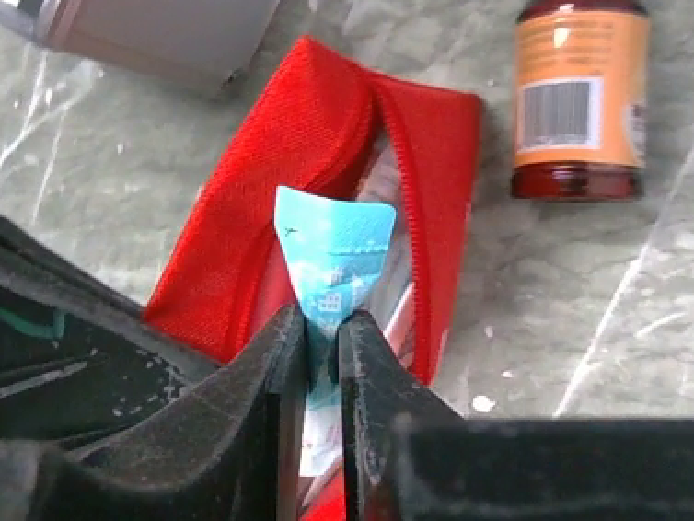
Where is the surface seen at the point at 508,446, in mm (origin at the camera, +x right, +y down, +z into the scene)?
(7, 9, 34)

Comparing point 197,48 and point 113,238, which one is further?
point 113,238

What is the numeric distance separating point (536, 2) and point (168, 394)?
6.70 inches

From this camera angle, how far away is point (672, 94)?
0.257m

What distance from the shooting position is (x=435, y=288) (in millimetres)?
199

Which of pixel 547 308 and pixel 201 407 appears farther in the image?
pixel 547 308

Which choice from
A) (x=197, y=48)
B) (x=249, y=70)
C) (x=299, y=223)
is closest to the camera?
(x=299, y=223)

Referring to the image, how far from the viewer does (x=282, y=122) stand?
16.7 cm

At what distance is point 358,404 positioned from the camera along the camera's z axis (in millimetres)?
94

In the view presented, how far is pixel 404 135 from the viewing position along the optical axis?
0.178 m

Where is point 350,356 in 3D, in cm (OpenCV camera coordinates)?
(0.1, 1.5, 11.4)

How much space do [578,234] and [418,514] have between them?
0.831 feet

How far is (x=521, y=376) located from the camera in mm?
282

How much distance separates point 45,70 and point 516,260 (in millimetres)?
240

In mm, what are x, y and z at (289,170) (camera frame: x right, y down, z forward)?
(-14, -22, 175)

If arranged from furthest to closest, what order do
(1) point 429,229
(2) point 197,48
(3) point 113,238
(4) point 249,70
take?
(3) point 113,238, (4) point 249,70, (2) point 197,48, (1) point 429,229

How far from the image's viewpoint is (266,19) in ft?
0.988

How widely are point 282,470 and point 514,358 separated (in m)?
0.181

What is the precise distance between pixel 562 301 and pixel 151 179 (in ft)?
0.616

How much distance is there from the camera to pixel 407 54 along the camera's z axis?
11.33 inches

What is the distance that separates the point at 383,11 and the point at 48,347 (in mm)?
186

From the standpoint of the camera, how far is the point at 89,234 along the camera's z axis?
0.345 meters

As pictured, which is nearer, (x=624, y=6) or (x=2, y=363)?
(x=2, y=363)
